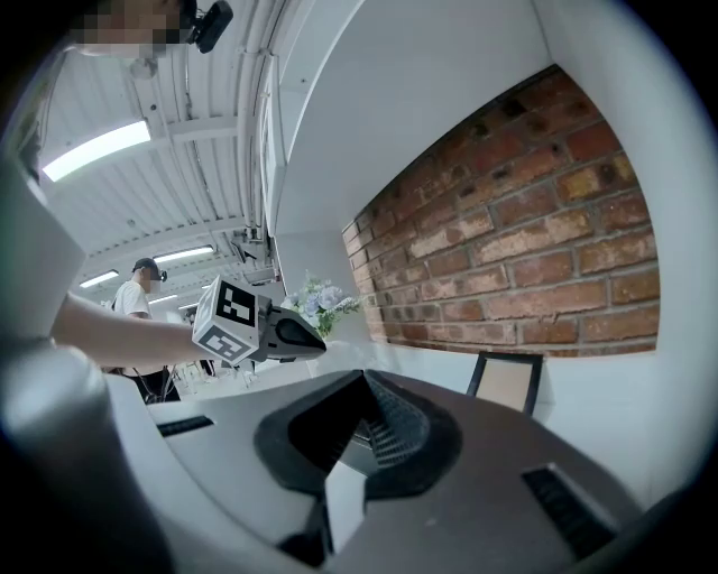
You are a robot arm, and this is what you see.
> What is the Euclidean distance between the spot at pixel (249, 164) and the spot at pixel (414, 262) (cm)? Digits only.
194.1
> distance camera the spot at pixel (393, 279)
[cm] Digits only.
53.0
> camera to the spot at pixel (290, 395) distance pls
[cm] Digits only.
6.9
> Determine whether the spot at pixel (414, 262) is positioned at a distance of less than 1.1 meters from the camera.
Yes.
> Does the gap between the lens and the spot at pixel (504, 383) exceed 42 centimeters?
No.
